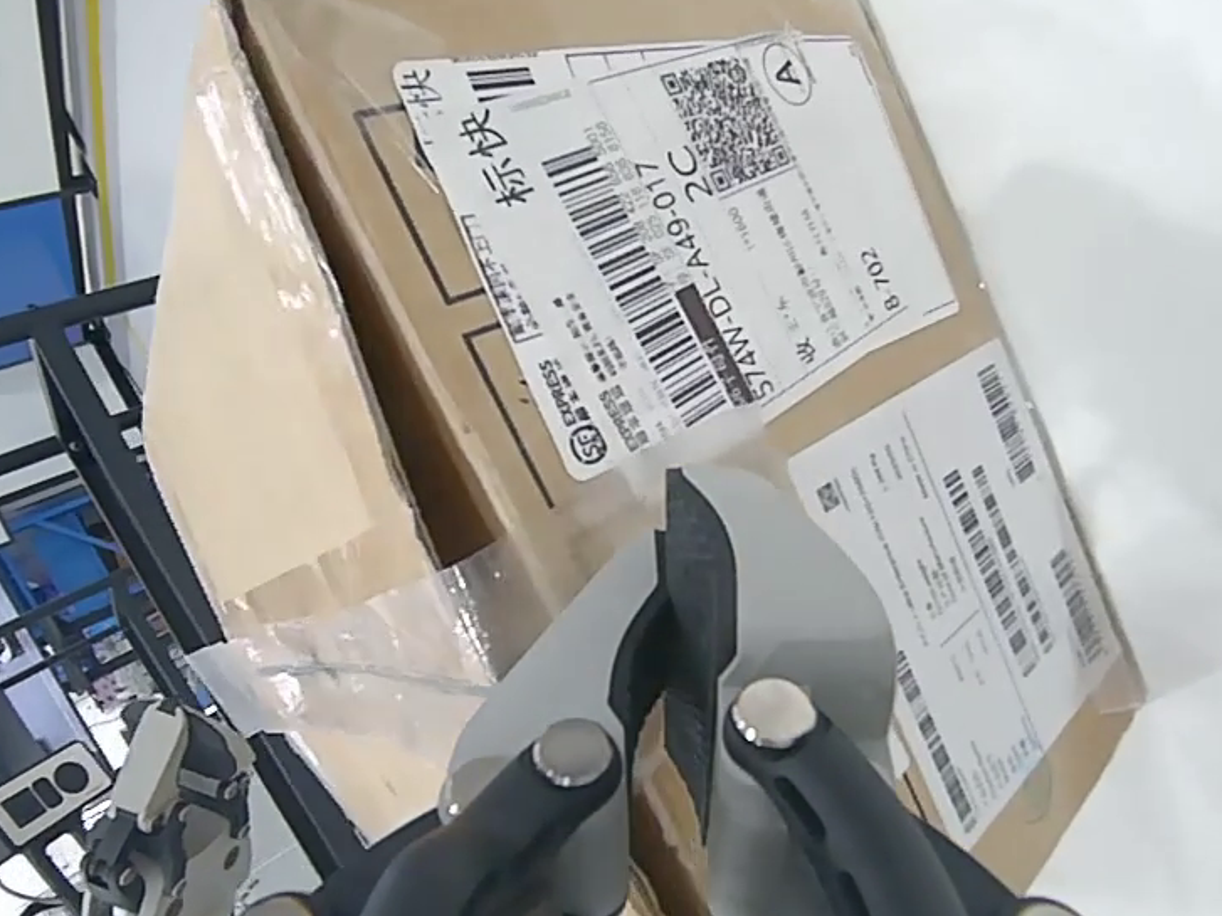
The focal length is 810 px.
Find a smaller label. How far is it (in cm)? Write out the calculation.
Position in the image: (942, 491)
Edge pixels: (893, 398), (1042, 757)
Apparent span = √((1042 − 893)² + (757 − 398)²) = 389 px
Actual span ≈ 9.9 cm
Depth = focal length × actual span ÷ apparent span = 810 × 9.9 ÷ 389 = 20.6 cm
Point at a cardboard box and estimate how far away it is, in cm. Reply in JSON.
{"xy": [508, 214], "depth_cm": 13.0}
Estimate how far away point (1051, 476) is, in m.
0.23
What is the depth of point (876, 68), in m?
0.21
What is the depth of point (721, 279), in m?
0.16
